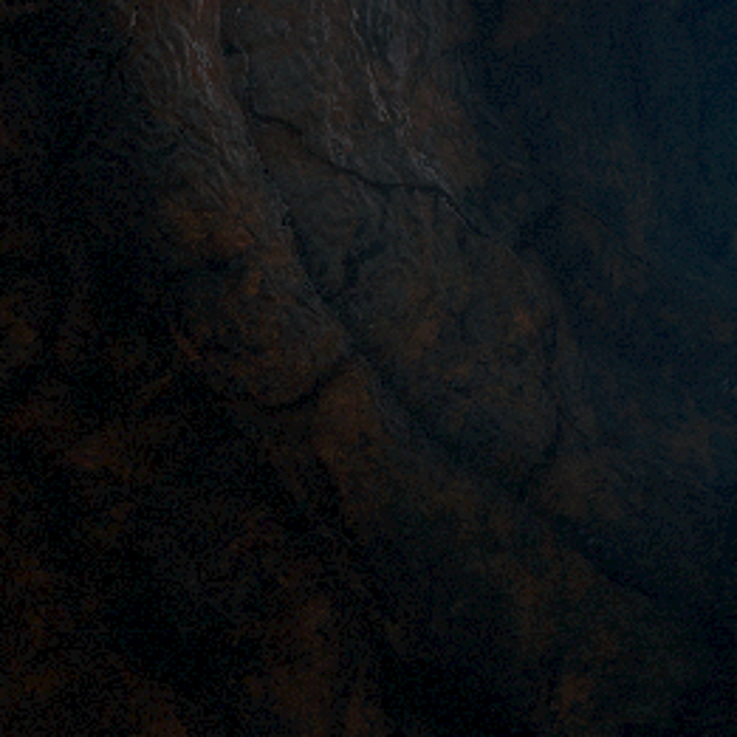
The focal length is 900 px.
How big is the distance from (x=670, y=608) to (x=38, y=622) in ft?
11.3

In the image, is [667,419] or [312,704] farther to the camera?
[667,419]

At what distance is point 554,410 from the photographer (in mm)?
6269

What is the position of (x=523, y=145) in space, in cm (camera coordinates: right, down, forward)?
(128, -183, 791)

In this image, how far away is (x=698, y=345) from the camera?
7650mm

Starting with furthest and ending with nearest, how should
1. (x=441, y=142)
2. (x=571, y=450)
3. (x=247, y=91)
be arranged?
1. (x=441, y=142)
2. (x=571, y=450)
3. (x=247, y=91)

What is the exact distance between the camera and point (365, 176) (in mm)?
6041

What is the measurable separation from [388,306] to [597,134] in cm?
441

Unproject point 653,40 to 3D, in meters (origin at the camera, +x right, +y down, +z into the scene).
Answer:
(2.92, -3.33, 9.92)

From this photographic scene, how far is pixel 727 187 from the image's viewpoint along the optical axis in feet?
36.6

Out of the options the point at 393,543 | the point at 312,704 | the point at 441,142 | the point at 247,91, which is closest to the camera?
the point at 312,704

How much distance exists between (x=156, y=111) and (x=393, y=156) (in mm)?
2026

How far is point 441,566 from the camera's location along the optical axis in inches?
194

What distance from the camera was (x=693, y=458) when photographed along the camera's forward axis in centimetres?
670

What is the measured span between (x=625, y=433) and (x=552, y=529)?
1.75 metres

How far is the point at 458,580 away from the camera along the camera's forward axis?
193 inches

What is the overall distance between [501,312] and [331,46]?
2.03 metres

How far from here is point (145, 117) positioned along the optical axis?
4665 millimetres

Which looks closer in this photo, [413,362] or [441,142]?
[413,362]

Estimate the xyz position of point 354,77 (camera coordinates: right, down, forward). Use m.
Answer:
(-0.11, -1.87, 6.11)

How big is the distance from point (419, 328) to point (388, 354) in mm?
296

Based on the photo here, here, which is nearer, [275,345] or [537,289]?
[275,345]

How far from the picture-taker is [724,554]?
5355mm
